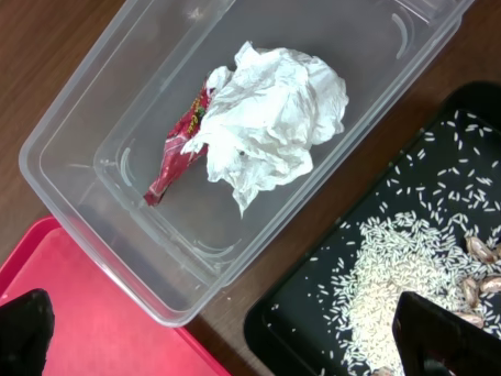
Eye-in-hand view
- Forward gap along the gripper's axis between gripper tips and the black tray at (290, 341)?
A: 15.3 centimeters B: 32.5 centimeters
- A
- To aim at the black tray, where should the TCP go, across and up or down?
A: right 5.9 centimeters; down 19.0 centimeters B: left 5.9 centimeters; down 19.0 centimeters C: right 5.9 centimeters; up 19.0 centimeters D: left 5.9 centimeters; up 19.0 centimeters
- A
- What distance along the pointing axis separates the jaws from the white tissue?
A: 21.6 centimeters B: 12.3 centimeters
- A
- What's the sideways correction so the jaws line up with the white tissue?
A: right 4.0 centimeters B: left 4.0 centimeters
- A
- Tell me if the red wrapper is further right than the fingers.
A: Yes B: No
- B
